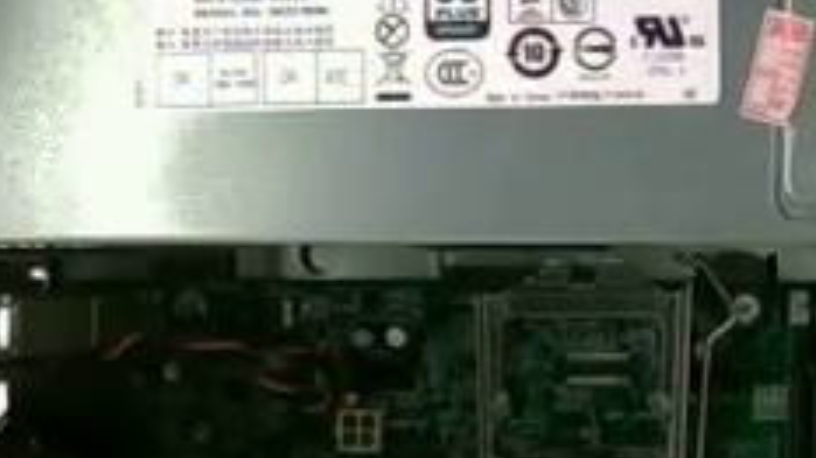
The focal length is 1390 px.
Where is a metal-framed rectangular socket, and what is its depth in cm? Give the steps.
Pixel: (586, 386)
Edge pixels: (476, 393), (686, 387)
Apparent span = sqrt((686 - 476)**2 + (393 - 387)**2) = 210 px
Real span ~ 5.0 cm
Depth = focal length * real span / apparent span = 1390 * 5.0 / 210 = 33.1 cm
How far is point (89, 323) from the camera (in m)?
0.312
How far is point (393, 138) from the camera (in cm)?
18.9
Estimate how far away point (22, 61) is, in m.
0.188
